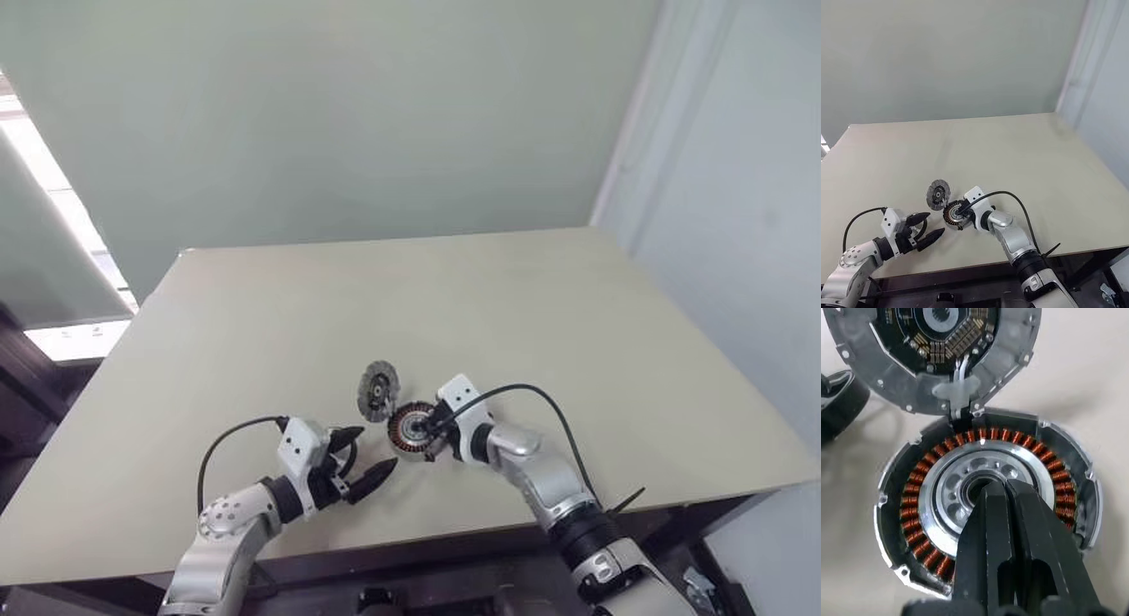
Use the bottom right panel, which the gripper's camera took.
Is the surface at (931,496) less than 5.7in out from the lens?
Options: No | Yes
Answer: Yes
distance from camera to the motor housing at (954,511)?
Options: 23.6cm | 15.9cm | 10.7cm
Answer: 10.7cm
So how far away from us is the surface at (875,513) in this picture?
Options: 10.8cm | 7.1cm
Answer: 10.8cm
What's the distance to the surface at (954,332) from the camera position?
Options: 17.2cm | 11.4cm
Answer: 11.4cm
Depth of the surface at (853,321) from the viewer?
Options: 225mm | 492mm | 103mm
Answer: 103mm
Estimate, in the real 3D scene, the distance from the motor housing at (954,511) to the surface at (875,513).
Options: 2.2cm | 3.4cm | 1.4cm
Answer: 3.4cm
